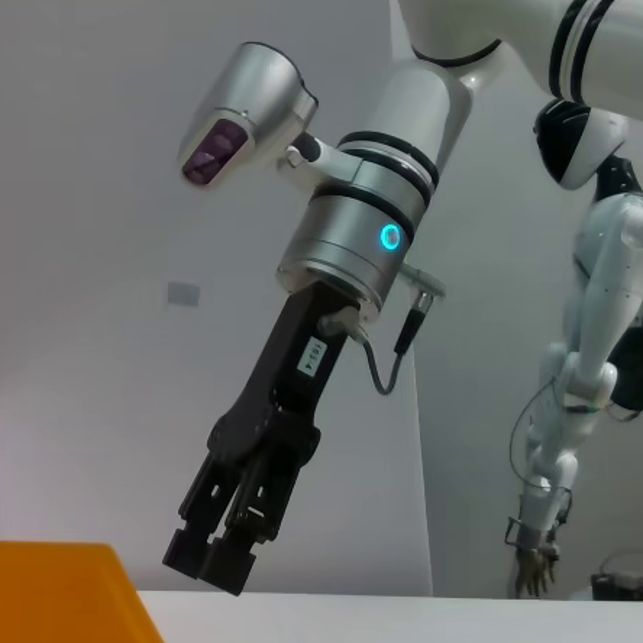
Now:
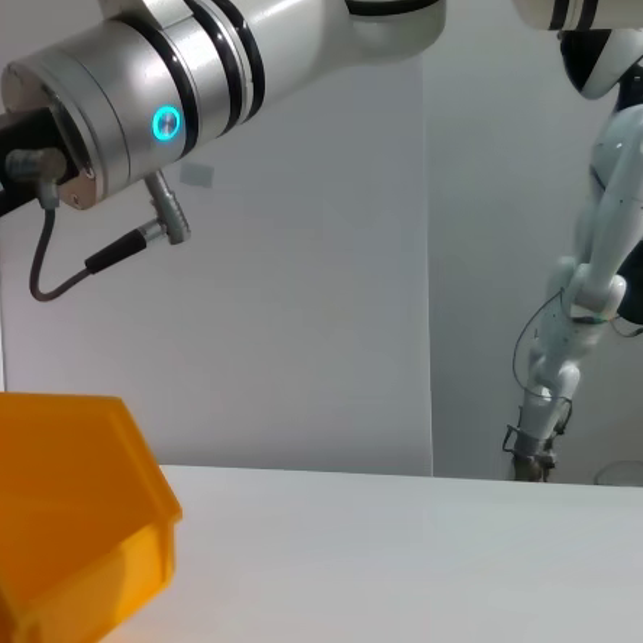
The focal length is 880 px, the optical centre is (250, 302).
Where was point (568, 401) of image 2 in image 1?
[567, 491]
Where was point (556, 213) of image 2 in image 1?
[543, 299]
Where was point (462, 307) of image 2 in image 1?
[456, 395]
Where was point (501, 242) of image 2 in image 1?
[491, 329]
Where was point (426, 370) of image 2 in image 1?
[422, 484]
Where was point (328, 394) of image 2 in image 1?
[323, 512]
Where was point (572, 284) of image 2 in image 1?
[564, 373]
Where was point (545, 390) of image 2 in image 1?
[543, 480]
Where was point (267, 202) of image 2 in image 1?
[255, 318]
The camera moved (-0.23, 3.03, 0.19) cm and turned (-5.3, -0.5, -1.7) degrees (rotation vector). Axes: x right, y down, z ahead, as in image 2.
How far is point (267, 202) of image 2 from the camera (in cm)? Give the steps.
In image 1: (255, 318)
Lens distortion: small
With the camera's turn undone = (255, 318) rotated by (5.3, 0.5, 1.7) degrees = (263, 237)
Disparity in y = 237 − 202 = 35 px
Pixels from centre = 237 − 302 = -65 px
Depth = (focal length × move down − pixels from centre × move ahead) / disparity = (880 × 3.03 − (-65) × 0.19) / 35 = (2666.4 − (-12.35)) / 35 = 2678.75 / 35 = 76.5 cm
